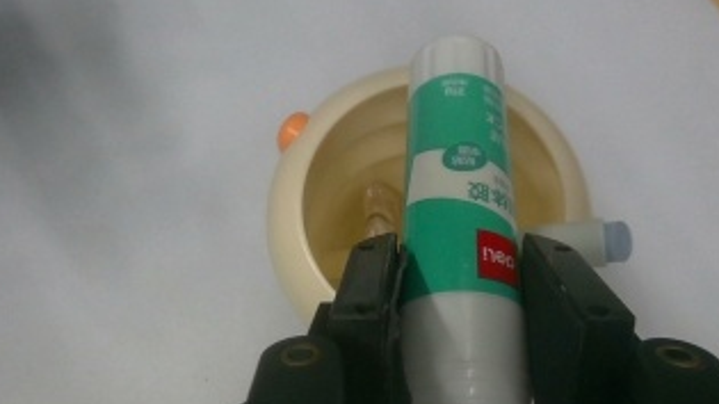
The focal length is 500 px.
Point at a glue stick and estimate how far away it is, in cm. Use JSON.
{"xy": [462, 338], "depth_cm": 7.8}
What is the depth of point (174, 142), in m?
0.249
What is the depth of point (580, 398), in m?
0.070
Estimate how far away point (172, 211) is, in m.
0.242
